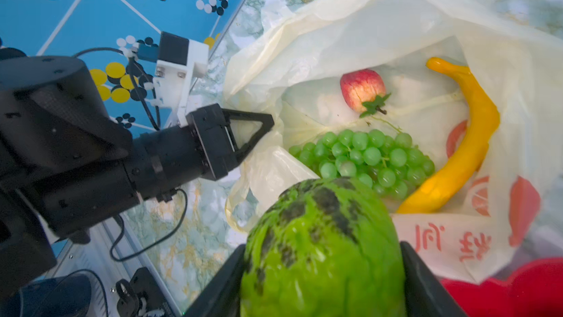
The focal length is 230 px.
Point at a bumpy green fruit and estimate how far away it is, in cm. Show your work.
Pixel: (320, 227)
Endpoints: (244, 256), (401, 256)
Size in pixels = 401 - 244 = 157 px
True size ≈ 5.1 cm
Distance from the camera = focal length · true size / size in pixels = 230 · 5.1 / 157 = 7.5 cm
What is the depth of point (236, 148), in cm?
25.3
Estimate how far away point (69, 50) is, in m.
0.368
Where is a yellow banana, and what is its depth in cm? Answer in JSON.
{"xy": [469, 139], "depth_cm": 23.2}
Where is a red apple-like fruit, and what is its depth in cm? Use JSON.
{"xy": [363, 88], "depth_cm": 27.3}
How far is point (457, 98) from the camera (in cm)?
27.1
